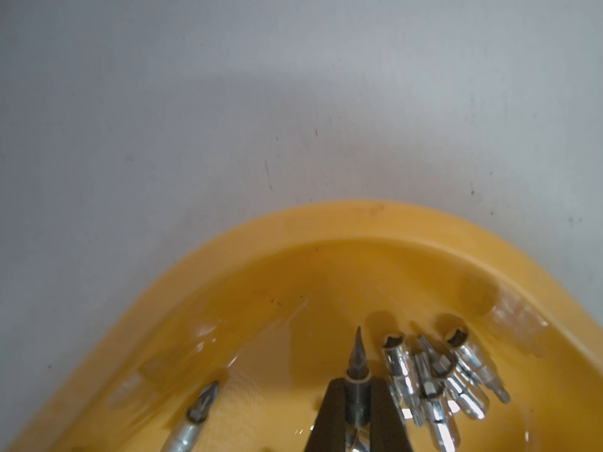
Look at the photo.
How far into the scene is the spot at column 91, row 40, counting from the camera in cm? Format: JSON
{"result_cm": 11.0}
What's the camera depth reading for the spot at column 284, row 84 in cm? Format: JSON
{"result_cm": 10.2}
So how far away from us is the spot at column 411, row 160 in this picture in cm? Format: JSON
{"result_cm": 9.7}
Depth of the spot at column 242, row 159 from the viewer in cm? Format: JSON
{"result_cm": 10.6}
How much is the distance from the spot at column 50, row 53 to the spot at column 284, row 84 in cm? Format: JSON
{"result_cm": 8.8}
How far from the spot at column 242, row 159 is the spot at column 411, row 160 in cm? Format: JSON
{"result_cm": 6.8}
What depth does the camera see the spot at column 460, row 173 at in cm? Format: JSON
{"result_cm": 9.6}
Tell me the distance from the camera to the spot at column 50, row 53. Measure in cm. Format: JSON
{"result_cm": 11.2}
